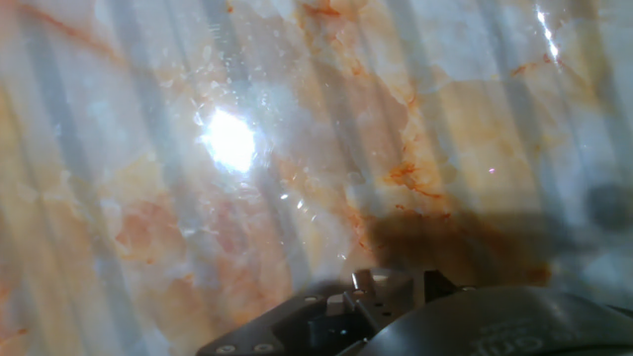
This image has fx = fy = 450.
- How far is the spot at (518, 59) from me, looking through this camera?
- 9.2 in or so.
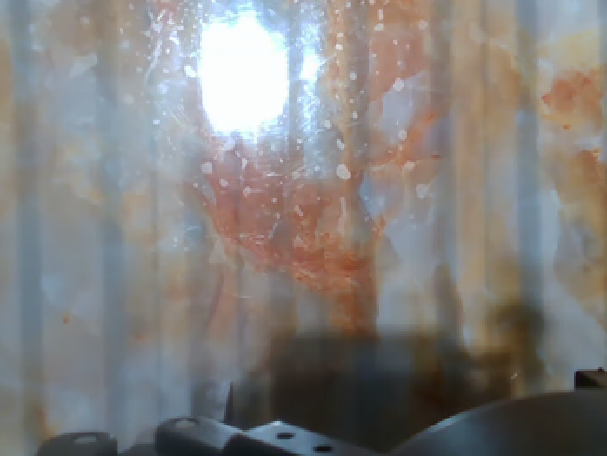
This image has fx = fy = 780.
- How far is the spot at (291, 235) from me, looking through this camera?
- 16.9 in or so.
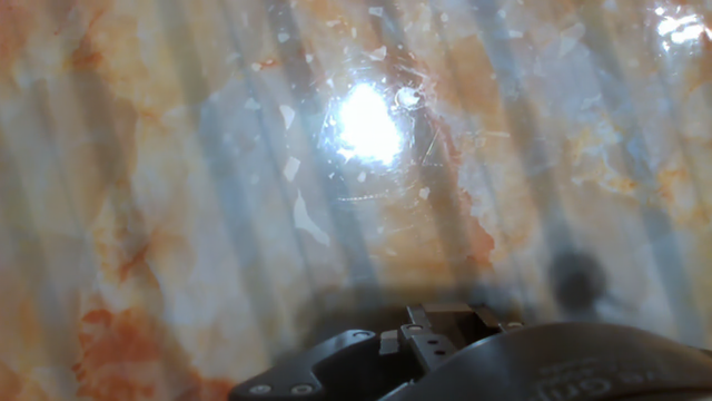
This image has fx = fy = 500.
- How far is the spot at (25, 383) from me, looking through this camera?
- 8.7 in or so.
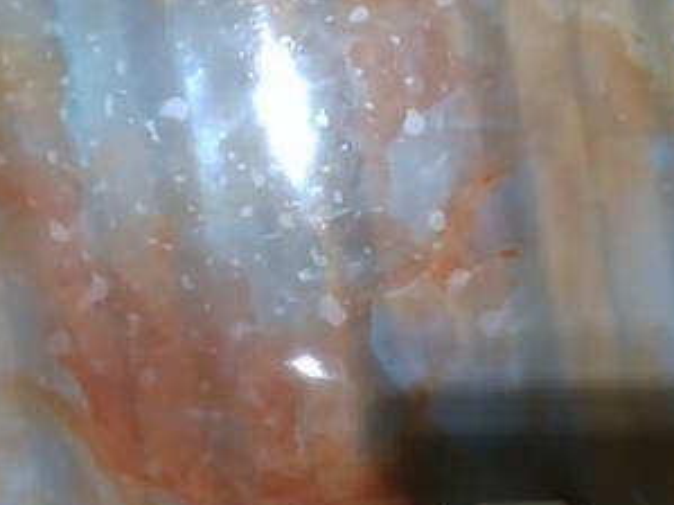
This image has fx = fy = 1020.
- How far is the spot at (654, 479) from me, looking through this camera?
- 11.0 in or so.
